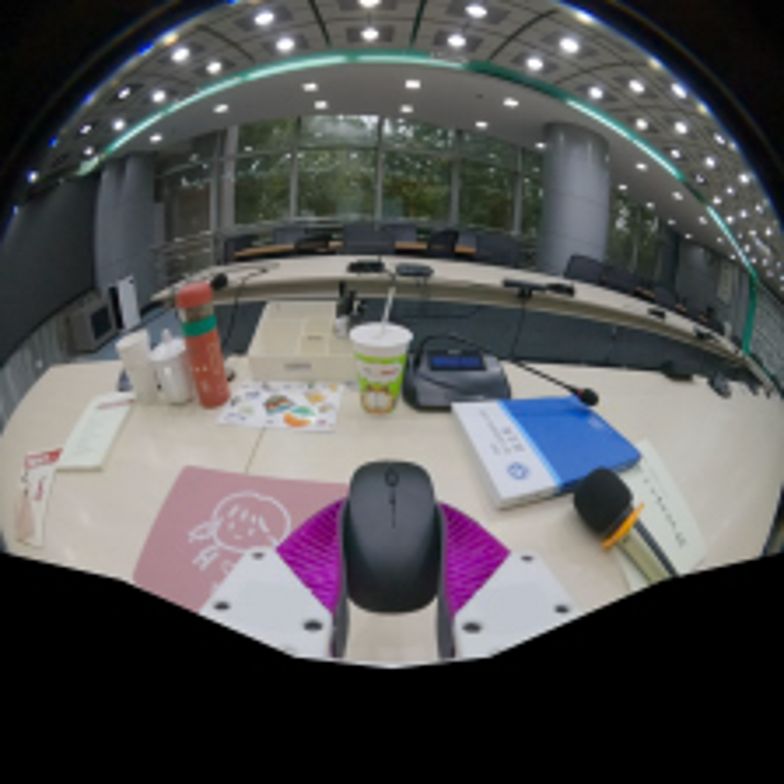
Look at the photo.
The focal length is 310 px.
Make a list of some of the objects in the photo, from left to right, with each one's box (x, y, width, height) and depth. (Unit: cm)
pink mouse pad: [133, 469, 213, 143], 29.9 cm
red bottle: [175, 284, 56, 126], 39.9 cm
colorful sticker sheet: [217, 382, 126, 48], 51.5 cm
beige storage box: [248, 301, 109, 81], 59.3 cm
green and white cup: [350, 322, 63, 91], 42.4 cm
black microphone: [413, 332, 185, 74], 48.2 cm
blue and white book: [452, 396, 188, 112], 40.7 cm
black microphone: [574, 469, 105, 112], 27.3 cm

